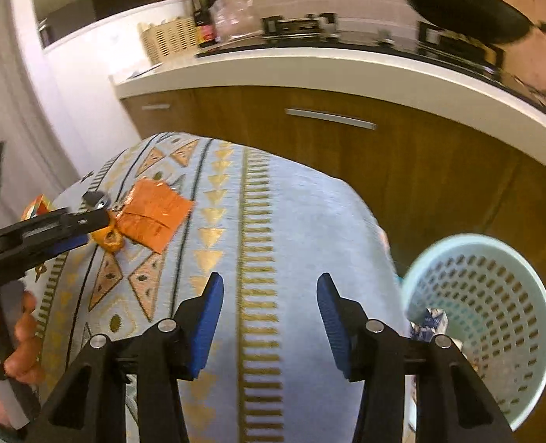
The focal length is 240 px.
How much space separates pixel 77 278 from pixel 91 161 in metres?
0.587

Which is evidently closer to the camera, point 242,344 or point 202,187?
point 242,344

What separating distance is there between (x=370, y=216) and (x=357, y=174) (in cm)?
18.6

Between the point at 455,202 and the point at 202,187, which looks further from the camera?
the point at 455,202

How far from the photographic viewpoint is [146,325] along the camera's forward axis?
6.85 inches

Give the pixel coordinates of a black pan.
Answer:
[464, 11]

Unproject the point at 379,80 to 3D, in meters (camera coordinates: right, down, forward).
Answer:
(0.132, -0.175, 0.241)

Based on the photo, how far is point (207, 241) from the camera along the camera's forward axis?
0.225m

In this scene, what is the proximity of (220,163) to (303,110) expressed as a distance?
6.29 inches

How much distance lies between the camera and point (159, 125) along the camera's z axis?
1.993ft

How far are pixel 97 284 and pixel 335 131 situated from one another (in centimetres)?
38.5

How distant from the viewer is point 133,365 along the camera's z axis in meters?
0.060

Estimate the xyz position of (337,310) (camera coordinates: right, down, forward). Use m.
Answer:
(0.025, 0.035, 0.088)

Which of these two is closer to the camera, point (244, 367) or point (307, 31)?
point (244, 367)

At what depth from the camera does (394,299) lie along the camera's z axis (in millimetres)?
167

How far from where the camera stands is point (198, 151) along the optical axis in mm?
326

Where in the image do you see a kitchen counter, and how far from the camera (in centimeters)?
(311, 66), 27.6 centimeters

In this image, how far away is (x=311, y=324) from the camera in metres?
0.167

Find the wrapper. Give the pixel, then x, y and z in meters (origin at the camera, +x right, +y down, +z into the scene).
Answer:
(155, 214), at (-0.128, -0.008, 0.240)

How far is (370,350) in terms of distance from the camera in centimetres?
6.8

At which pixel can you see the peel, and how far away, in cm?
(110, 237), 22.4 cm

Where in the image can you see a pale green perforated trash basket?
(480, 304)
